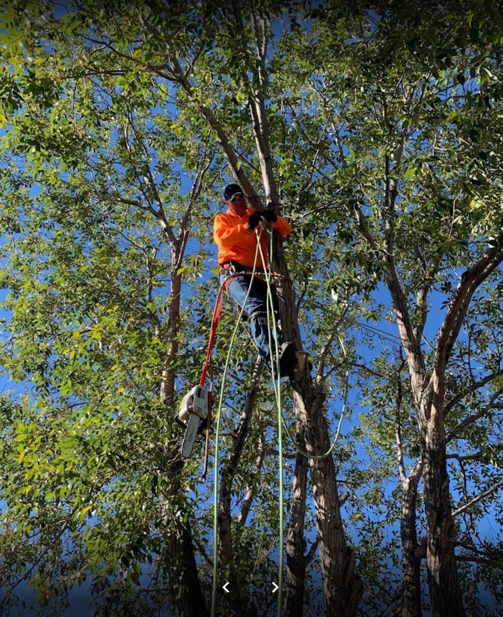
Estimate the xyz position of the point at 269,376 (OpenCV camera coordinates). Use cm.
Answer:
(21, 76, 584)

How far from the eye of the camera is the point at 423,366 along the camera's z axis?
21.9ft

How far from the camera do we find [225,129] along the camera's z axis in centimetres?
544

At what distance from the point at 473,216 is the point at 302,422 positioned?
2126 mm

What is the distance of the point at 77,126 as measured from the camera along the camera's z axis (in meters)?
7.18

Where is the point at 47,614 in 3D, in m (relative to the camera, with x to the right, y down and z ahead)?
(-1.92, 2.89, 4.89)

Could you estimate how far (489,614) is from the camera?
7.59 meters

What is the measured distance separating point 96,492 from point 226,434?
1385 millimetres

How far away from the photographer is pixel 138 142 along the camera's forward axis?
8484 millimetres

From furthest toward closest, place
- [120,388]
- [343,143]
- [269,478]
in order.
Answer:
[343,143] → [269,478] → [120,388]

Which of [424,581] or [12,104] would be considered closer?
[12,104]

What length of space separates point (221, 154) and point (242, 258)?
449cm

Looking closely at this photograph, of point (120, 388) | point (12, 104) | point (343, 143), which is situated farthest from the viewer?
point (343, 143)

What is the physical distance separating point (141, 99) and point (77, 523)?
435 centimetres

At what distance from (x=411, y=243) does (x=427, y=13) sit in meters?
2.74

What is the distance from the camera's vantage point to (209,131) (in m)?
4.20

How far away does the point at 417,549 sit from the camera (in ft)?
21.1

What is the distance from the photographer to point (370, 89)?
600 cm

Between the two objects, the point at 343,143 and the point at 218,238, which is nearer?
the point at 218,238

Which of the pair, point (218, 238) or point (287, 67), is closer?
point (218, 238)

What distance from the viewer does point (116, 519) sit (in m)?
4.40

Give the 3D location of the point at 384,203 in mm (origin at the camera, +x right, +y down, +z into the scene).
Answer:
(1829, -1447, 7133)

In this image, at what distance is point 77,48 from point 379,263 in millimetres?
3262
